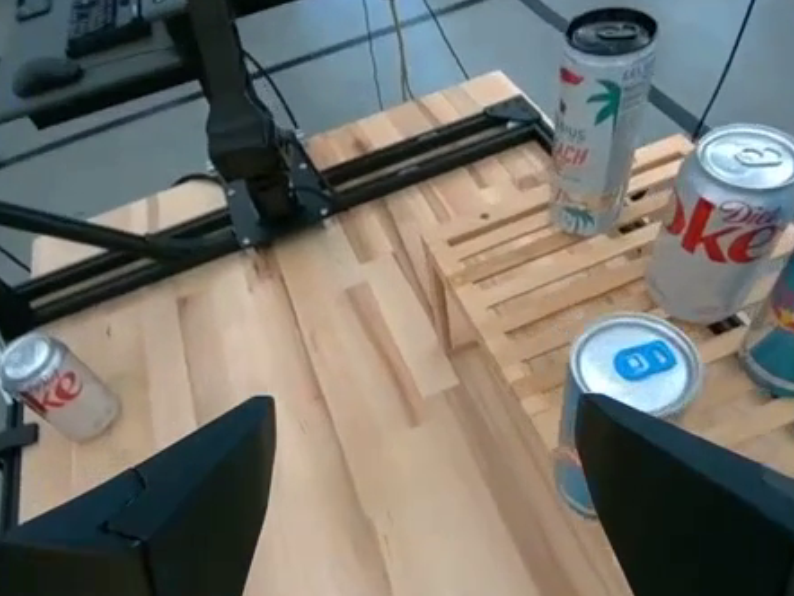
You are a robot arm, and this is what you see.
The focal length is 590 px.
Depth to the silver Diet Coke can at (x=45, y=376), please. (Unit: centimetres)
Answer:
Roughly 55.0 centimetres from the viewpoint.
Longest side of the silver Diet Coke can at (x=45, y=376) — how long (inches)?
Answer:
Probably 5.1 inches.
